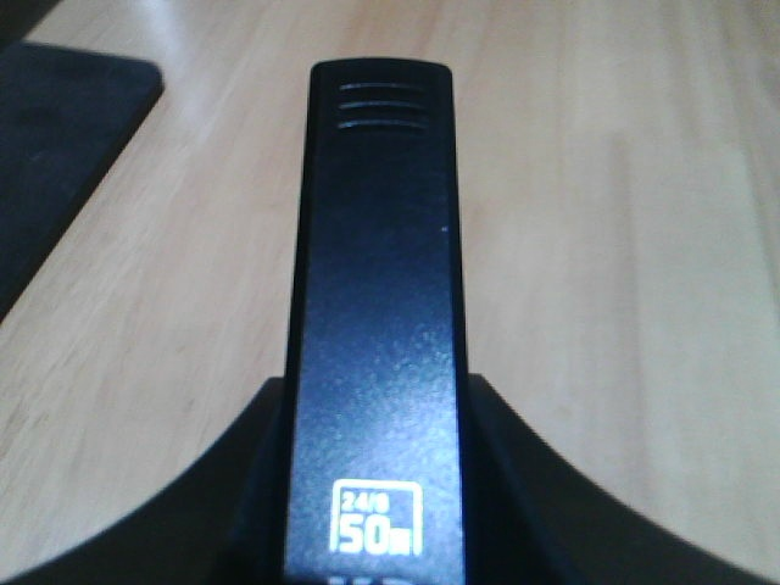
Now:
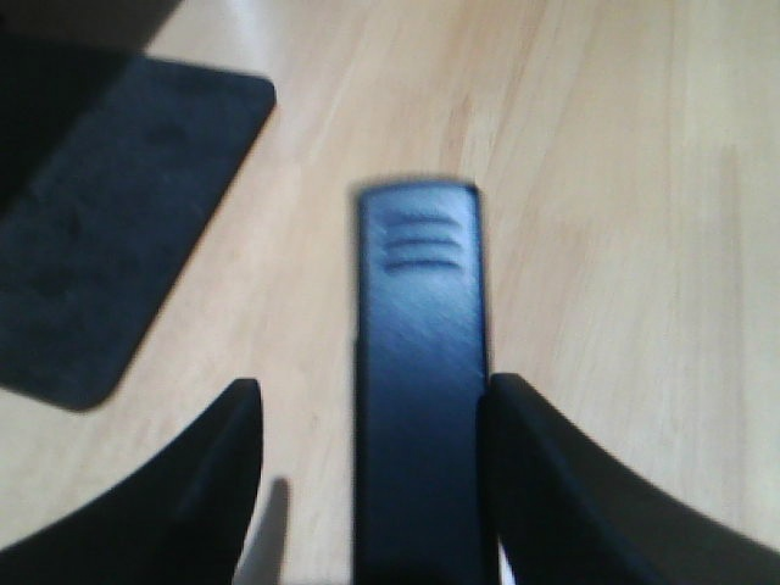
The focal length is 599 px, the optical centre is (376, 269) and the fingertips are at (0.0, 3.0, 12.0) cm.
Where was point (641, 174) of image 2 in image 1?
[535, 156]
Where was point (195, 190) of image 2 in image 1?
[66, 171]
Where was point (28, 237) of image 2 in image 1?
out of view
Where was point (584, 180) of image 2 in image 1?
[480, 161]
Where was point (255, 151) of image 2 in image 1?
[138, 134]
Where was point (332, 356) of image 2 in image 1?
[213, 337]
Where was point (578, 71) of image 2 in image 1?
[473, 62]
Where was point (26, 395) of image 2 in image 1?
out of view
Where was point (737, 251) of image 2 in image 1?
[630, 226]
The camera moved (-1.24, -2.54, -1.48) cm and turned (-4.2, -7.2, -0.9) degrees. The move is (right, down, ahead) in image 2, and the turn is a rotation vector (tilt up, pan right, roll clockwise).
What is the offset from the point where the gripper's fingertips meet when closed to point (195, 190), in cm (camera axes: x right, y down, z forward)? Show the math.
In image 1: (66, 171)
Lens distortion: small
Corrected for the turn = (66, 171) rotated by (4.2, 7.2, 0.9) degrees = (154, 128)
Disparity in y = 128 − 190 = -62 px
Pixels from centre = 128 − 269 = -141 px
Depth = (focal length × move down − pixels from centre × move ahead) / disparity = (599 × (-2.54) − (-141) × (-1.48)) / (-62) = (-1521.46 − 208.68) / (-62) = -1730.14 / (-62) = 27.9 cm
Right of the camera = (x − centre x) × depth / focal length = (195 − 376) × 27.9 / 599 = -8.4 cm
Down from the camera = (y − centre y) × depth / focal length = (190 − 269) × 27.9 / 599 = -3.7 cm
Offset = (right, down, depth) − fingertips = (-8.4, -3.7, 27.9) − (0.0, 3.0, 12.0) = (-8.4, -6.7, 15.9) cm
Is that point where the fingertips would close? no
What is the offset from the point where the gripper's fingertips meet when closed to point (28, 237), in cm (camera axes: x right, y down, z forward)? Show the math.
In image 1: out of view, so can't triangulate
Depth ≈ 27.6 cm
Right of the camera ≈ -15.8 cm
Down from the camera ≈ -1.5 cm
Offset = (right, down, depth) − fingertips = (-15.8, -1.5, 27.6) − (0.0, 3.0, 12.0) = (-15.8, -4.5, 15.6) cm
Is that point where the fingertips would close? no
